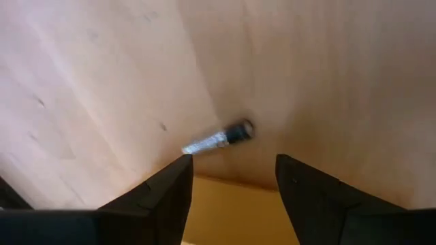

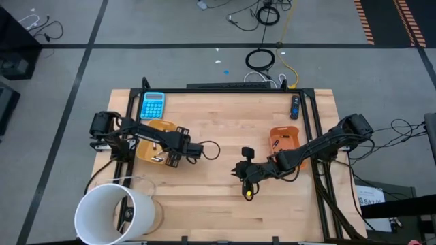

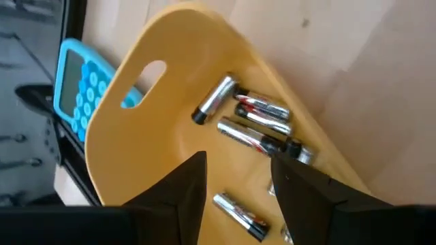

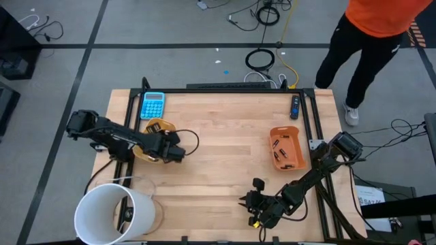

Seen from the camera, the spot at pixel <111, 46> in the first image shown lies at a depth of 121 mm.
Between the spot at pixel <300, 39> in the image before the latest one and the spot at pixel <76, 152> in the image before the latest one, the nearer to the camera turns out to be the spot at pixel <300, 39> in the image before the latest one.
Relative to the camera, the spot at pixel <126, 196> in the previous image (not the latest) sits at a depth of 177 mm.
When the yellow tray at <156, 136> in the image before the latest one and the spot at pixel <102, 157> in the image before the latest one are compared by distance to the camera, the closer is the spot at pixel <102, 157> in the image before the latest one.
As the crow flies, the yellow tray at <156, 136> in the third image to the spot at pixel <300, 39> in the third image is 140 mm.
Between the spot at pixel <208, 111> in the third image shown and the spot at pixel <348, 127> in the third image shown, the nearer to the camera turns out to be the spot at pixel <348, 127> in the third image shown.
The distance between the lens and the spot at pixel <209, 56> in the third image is 161 mm.
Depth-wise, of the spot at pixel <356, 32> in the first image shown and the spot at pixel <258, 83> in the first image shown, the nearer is the spot at pixel <356, 32> in the first image shown.
